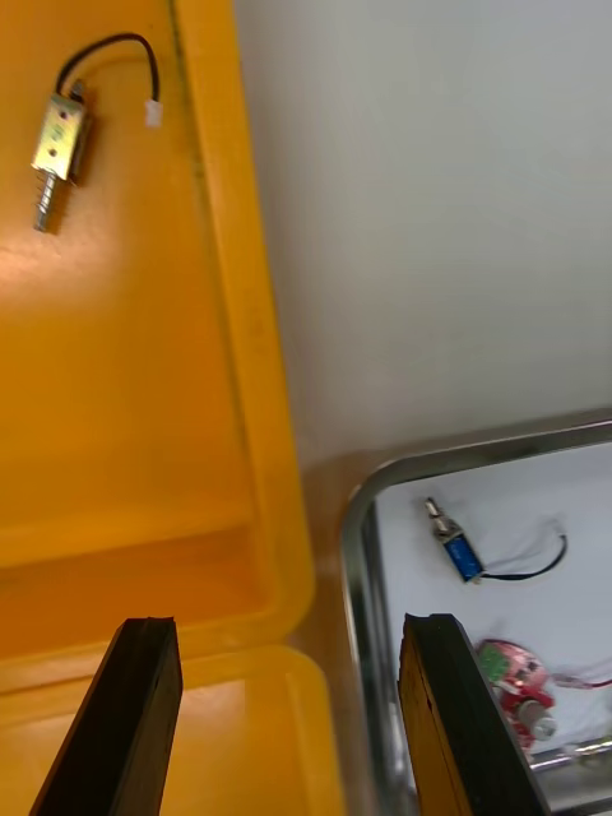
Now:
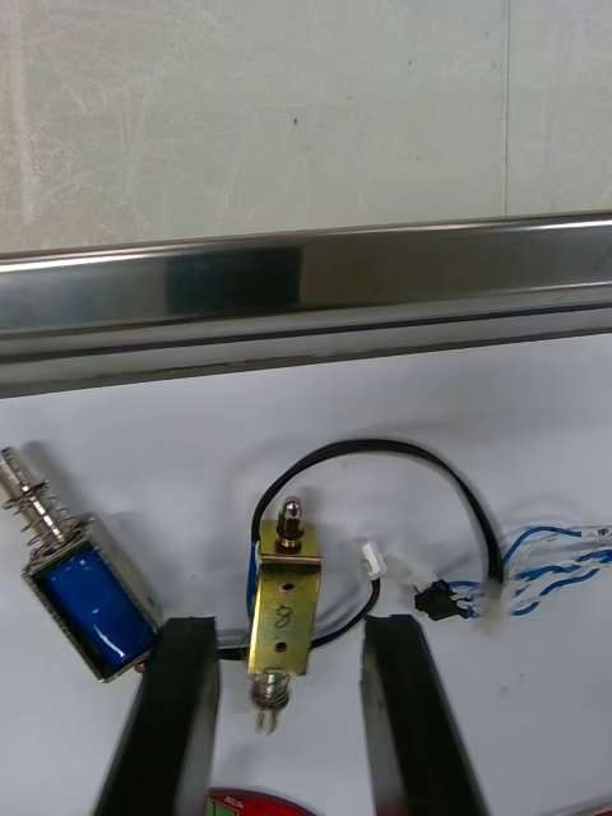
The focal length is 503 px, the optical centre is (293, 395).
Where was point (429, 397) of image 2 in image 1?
[584, 462]
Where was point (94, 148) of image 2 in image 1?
[464, 382]
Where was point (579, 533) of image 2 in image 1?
out of view
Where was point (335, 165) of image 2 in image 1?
[550, 378]
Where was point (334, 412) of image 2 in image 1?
[547, 471]
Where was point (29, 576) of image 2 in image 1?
[442, 544]
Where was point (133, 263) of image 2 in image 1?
[513, 439]
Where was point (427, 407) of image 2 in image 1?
[583, 466]
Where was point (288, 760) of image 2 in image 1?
[521, 624]
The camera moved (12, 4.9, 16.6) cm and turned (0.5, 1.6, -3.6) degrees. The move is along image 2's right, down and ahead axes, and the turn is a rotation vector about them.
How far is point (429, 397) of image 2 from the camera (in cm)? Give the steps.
Same point in image 1: (584, 462)
Lens distortion: small
With the camera's turn undone = (584, 462) rotated by (-0.5, -1.6, 3.6) degrees = (561, 483)
Shift in x = 561 - 429 = 132 px
Pixels from centre = 561 - 293 = 268 px
Depth = (focal length * move right - pixels from centre * move ahead) / shift = (503 * 12 - 268 * 16.6) / 132 = (6036 - 4448.8) / 132 = 1587.2 / 132 = 12.0 cm
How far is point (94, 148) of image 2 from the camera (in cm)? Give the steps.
Same point in image 1: (464, 382)
Lens distortion: small
With the camera's turn undone = (464, 382) rotated by (-0.5, -1.6, 3.6) degrees = (449, 397)
Shift in x = 449 - 94 = 355 px
Pixels from centre = 449 - 293 = 156 px
Depth = (focal length * move right - pixels from centre * move ahead) / shift = (503 * 12 - 156 * 16.6) / 355 = (6036 - 2589.6) / 355 = 3446.4 / 355 = 9.7 cm
